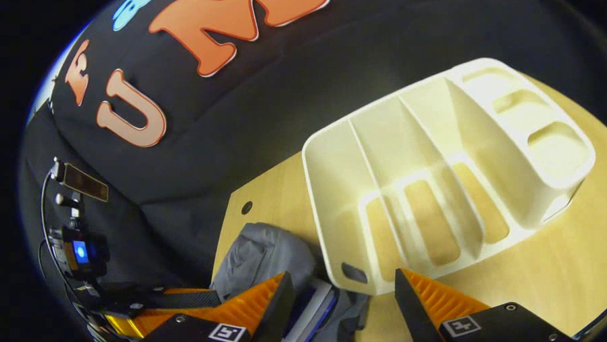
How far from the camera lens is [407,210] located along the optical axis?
33.2 cm

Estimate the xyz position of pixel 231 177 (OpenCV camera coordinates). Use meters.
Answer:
(-0.272, 0.022, 0.781)

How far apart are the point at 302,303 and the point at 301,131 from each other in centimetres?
51.5

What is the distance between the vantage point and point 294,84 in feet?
1.668

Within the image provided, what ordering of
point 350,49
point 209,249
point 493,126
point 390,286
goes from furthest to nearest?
1. point 209,249
2. point 350,49
3. point 390,286
4. point 493,126

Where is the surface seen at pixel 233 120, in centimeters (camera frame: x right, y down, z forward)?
(-20.2, -16.5, 58.4)

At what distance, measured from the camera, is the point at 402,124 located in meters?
0.300

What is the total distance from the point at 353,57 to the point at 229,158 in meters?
0.510

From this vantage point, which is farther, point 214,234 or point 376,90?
point 214,234

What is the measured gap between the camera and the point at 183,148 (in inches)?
25.29

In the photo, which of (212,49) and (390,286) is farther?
(212,49)

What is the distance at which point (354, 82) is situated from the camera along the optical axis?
19.88 inches

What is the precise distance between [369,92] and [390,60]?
118 mm

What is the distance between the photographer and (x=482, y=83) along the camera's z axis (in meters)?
0.202

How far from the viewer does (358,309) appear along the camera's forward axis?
0.258 m

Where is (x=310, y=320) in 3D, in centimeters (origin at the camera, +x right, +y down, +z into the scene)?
(0.1, 25.3, 25.3)

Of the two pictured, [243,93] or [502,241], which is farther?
[243,93]

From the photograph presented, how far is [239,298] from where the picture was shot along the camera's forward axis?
0.100 m

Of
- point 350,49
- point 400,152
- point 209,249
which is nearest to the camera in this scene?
point 400,152

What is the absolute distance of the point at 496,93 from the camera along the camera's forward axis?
7.23 inches

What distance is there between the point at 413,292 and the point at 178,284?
1246 mm

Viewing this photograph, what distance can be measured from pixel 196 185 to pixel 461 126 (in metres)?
0.872

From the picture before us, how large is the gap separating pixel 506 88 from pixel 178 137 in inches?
31.28
